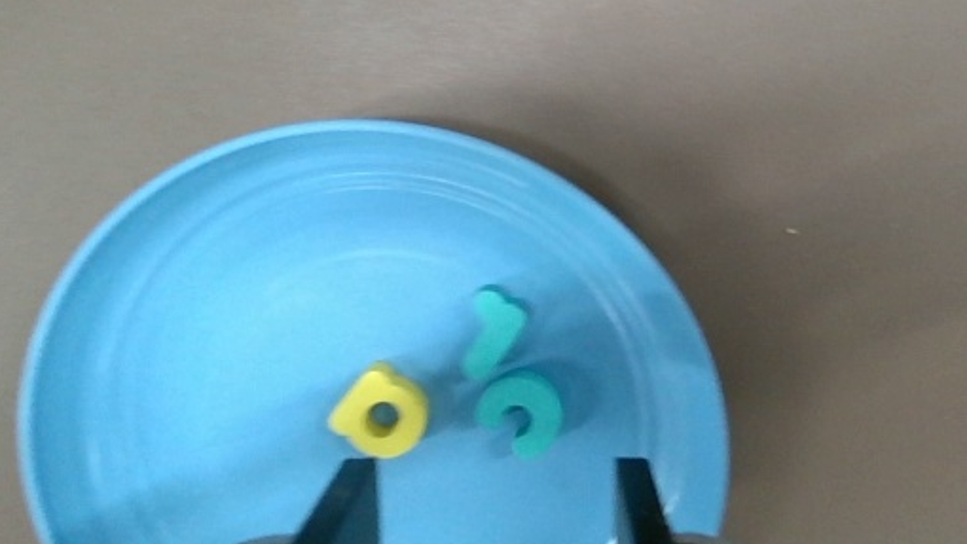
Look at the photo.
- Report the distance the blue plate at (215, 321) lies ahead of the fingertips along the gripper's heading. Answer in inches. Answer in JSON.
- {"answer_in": 2.1}
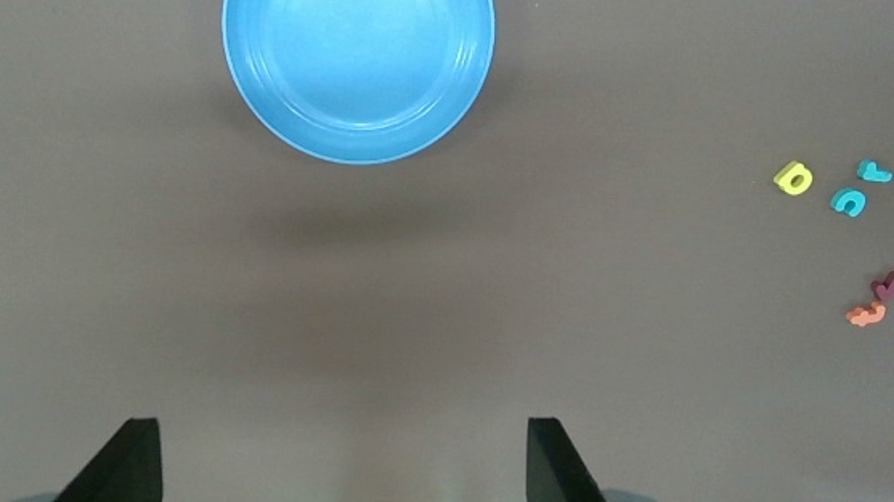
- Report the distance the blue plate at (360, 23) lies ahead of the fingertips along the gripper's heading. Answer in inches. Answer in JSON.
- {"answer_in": 12.6}
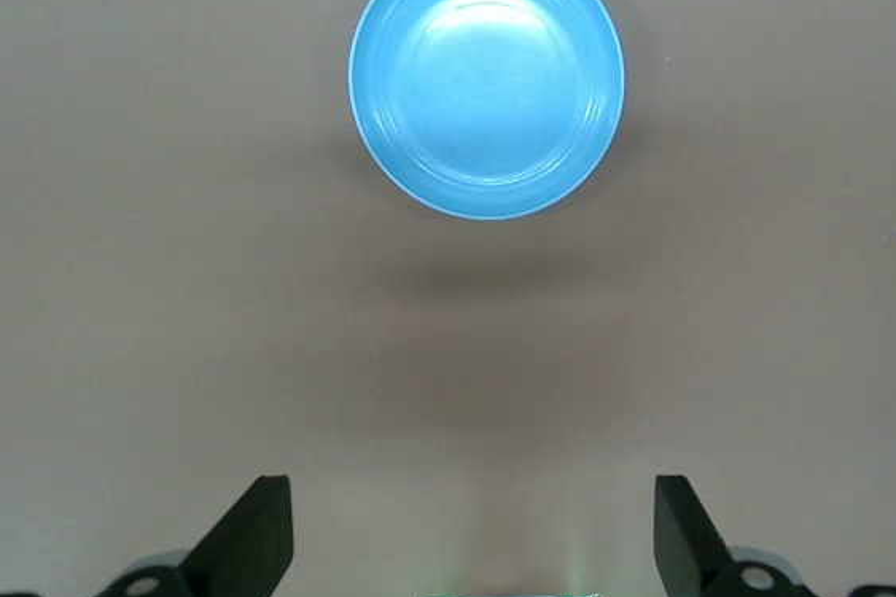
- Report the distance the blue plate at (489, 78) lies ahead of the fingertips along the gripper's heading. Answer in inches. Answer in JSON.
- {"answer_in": 12.2}
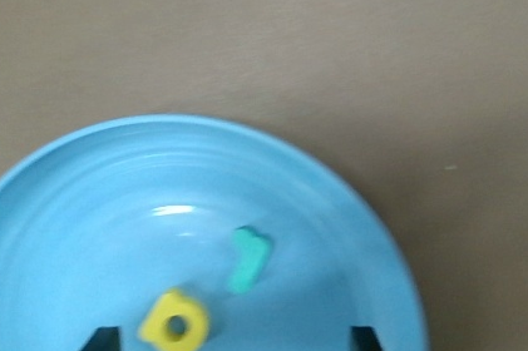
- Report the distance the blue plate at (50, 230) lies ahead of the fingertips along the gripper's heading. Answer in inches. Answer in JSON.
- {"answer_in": 1.7}
